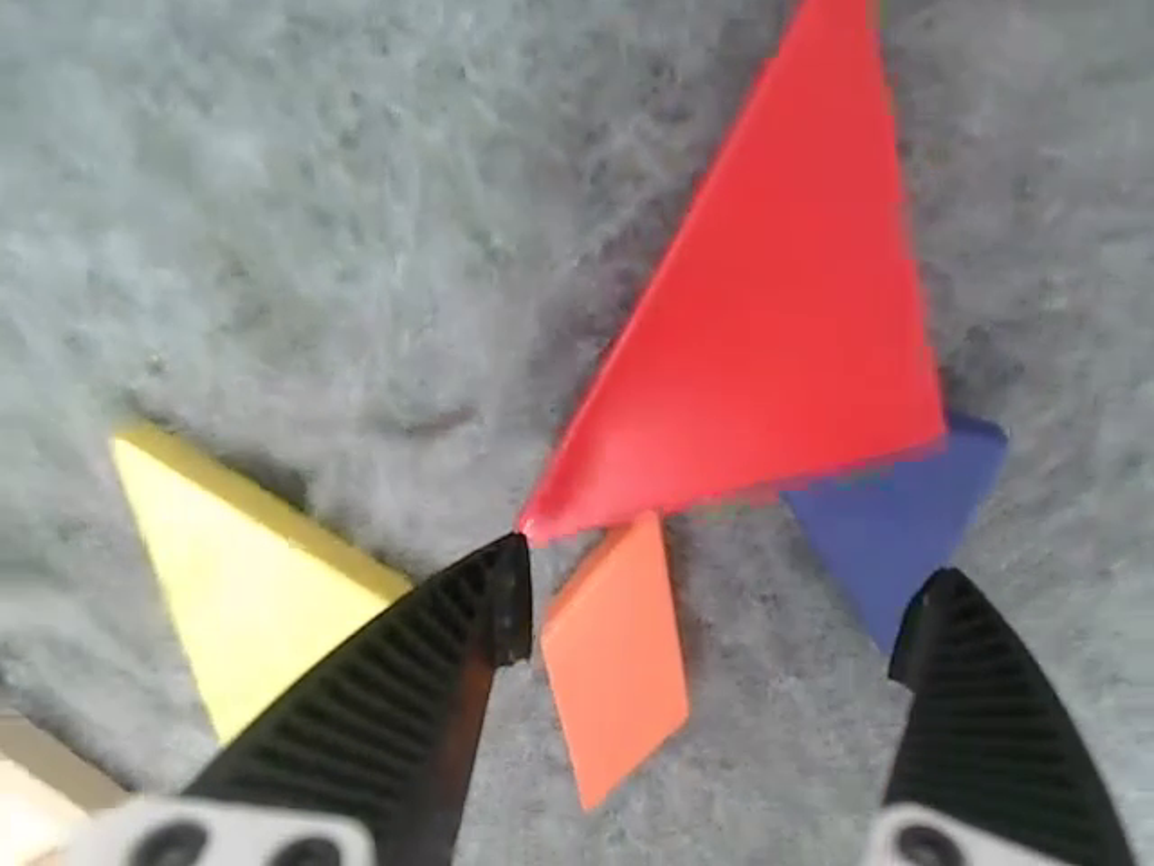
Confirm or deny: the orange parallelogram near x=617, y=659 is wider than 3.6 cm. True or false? false
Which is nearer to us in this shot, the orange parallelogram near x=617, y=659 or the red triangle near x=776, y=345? the red triangle
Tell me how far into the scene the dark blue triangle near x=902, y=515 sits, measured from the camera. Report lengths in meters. 0.137 m
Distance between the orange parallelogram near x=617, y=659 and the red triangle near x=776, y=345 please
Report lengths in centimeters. 6.7 cm
